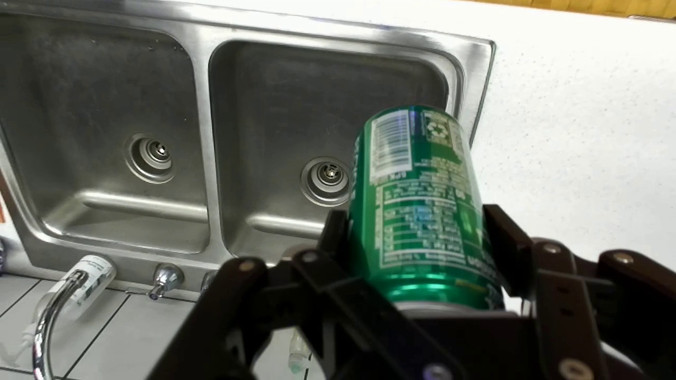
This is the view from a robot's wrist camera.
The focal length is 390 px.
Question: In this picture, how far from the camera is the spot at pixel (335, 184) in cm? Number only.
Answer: 77.3

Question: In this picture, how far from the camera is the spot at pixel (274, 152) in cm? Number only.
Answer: 75.2

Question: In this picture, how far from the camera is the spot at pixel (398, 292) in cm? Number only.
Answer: 11.8

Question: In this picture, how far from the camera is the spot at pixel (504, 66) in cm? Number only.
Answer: 51.7

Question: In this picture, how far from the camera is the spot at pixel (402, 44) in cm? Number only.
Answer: 52.2

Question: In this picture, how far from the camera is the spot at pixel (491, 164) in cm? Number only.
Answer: 59.0

